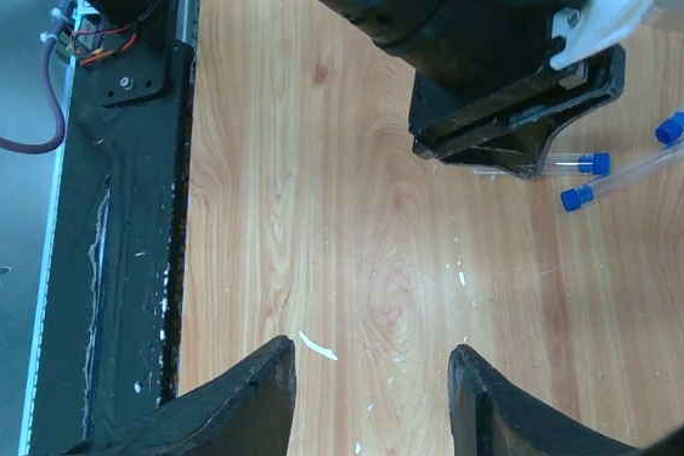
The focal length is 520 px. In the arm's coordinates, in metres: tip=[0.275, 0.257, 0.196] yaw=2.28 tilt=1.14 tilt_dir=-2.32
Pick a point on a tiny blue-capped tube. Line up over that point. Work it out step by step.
Tiny blue-capped tube: pixel (680, 116)
Spot straight below the gripper: (455, 388)
Gap right in the image ≈ 0.141 m
Gap up in the image ≈ 0.153 m
Image right, in the arm's axes = (cos(yaw), sin(yaw)) = (cos(2.28), sin(2.28)) = (-0.651, 0.759)
Image up, in the arm's axes = (-sin(yaw), cos(yaw)) = (-0.759, -0.651)
Move = gap right × image right + gap up × image up = 0.141 × (-0.651, 0.759) + 0.153 × (-0.759, -0.651) = (-0.208, 0.007) m
New position = tip + move = (0.275, 0.257) + (-0.208, 0.007) = (0.067, 0.264) m
Length of the move = √((-0.208)² + 0.007²) = 0.208 m
Lined up already (within 0.02 m)? 0.208 ≥ 0.02, so no
